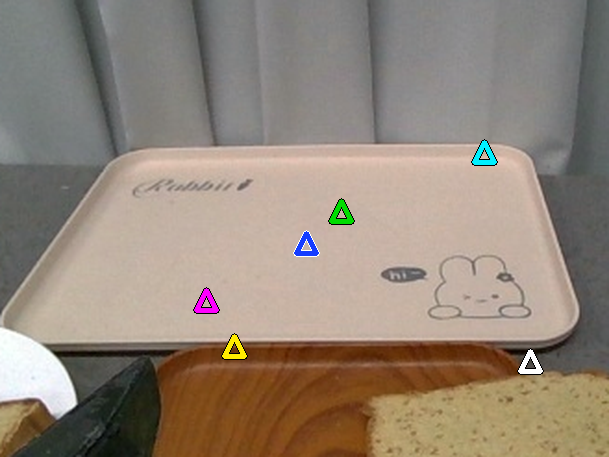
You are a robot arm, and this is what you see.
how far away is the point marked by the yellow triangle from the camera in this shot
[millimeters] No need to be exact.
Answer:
461 mm
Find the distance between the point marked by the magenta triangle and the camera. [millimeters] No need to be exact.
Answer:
522 mm
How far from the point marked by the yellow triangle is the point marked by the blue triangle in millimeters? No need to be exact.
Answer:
134 mm
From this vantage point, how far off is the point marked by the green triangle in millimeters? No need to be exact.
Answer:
605 mm
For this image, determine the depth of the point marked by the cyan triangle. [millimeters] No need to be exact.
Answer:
652 mm
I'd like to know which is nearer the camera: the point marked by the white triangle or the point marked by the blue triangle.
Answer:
the point marked by the white triangle
